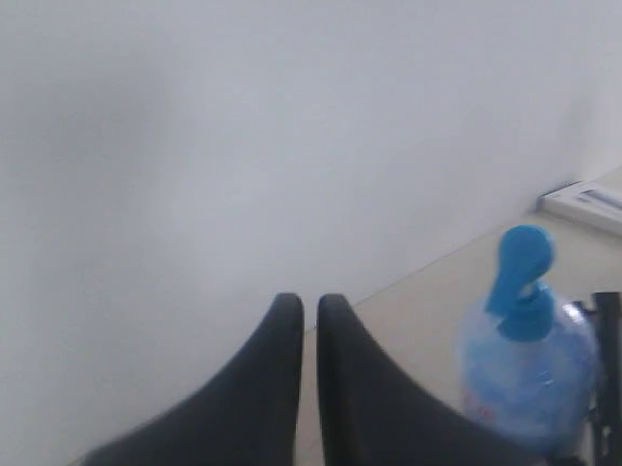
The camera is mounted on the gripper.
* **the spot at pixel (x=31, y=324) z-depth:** 414mm
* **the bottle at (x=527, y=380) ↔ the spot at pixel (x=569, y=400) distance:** 28mm
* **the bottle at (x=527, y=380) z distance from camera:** 354mm
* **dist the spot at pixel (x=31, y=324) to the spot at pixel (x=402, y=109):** 408mm
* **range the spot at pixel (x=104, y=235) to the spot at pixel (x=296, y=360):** 373mm
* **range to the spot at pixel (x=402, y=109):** 581mm
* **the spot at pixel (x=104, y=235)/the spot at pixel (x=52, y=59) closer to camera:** the spot at pixel (x=52, y=59)
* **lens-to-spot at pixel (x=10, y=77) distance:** 350mm
